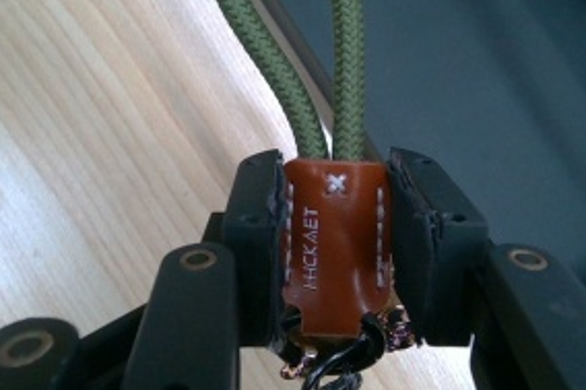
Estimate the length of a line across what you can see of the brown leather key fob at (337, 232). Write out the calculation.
Physical span ≈ 3.6 cm
Edge pixels: (337, 161), (337, 339)
Apparent span = 339 - 161 = 178 px
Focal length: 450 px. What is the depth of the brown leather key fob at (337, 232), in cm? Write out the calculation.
Depth = focal length × physical span / apparent span = 450 × 3.6 / 178 = 9.1 cm
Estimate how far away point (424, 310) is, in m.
0.078
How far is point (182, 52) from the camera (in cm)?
21.1
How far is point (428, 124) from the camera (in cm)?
21.6
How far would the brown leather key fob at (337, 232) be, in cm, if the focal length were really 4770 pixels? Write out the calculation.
Depth = focal length × physical span / apparent span = 4770 × 3.6 / 178 = 96.5 cm
